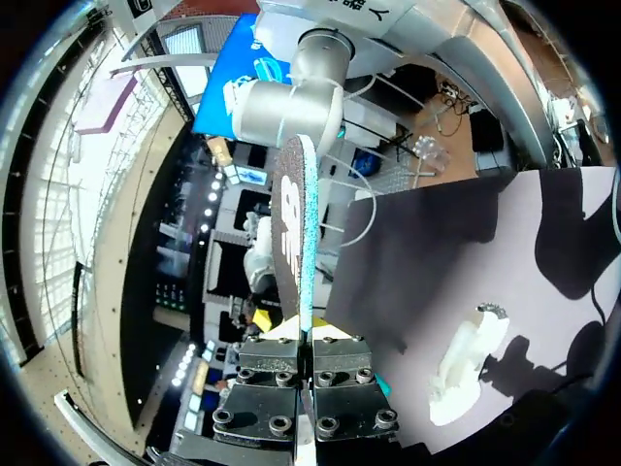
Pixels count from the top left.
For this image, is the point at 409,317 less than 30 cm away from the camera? no
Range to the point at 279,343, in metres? 0.084
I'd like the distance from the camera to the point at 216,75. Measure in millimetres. 931
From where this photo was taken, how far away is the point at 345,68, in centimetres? 30.1
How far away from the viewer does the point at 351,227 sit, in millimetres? 1031
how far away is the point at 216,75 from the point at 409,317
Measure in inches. 64.5
